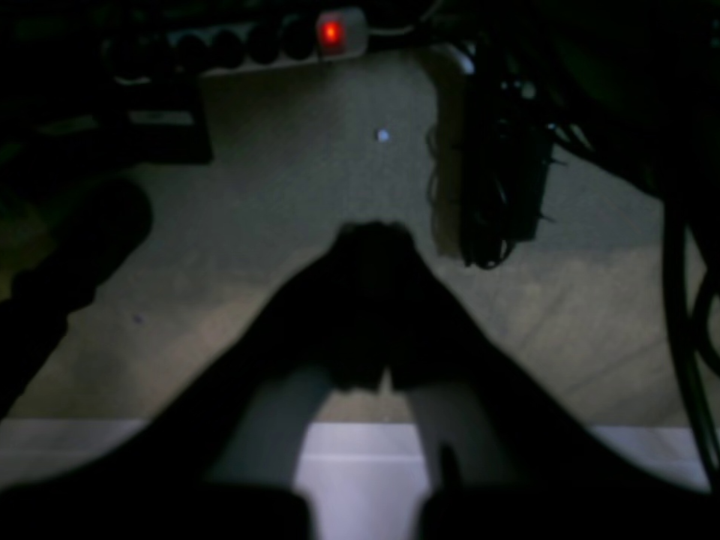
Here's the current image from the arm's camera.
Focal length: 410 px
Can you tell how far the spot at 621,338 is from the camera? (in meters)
0.837 meters

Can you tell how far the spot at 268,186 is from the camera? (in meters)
0.693 meters

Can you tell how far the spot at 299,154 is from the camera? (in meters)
0.657 meters

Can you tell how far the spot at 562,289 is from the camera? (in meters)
0.775 meters

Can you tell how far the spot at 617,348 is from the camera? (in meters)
0.851 meters

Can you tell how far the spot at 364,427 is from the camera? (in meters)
0.973 meters

